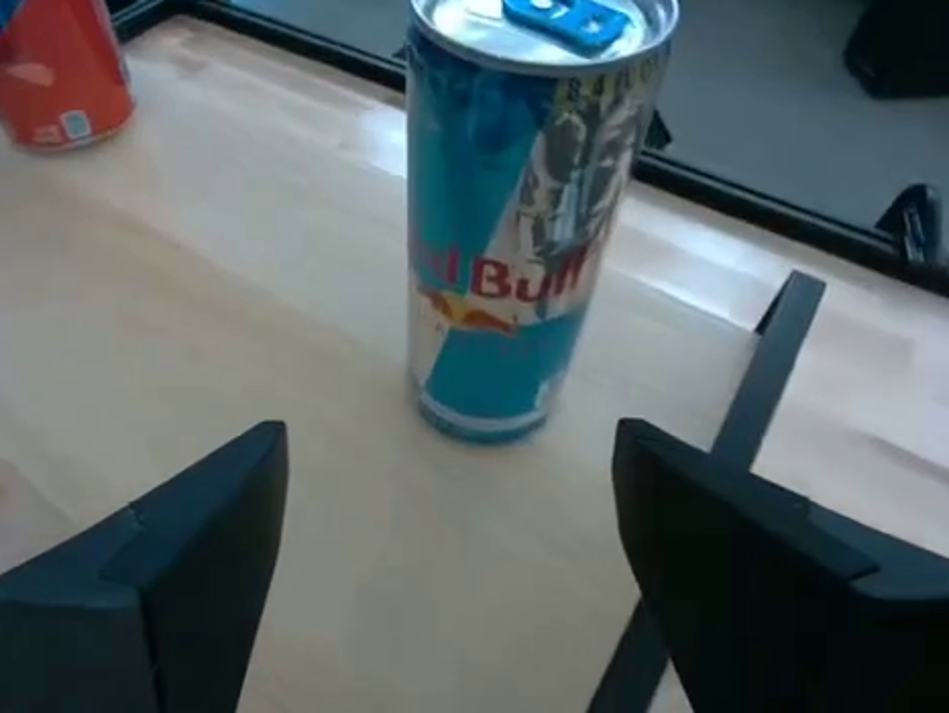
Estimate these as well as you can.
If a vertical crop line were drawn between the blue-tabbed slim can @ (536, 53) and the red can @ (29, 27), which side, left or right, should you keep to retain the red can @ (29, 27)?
left
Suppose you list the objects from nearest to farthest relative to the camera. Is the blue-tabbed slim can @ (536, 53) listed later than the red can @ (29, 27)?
no
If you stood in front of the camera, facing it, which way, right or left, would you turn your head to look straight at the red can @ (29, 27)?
right
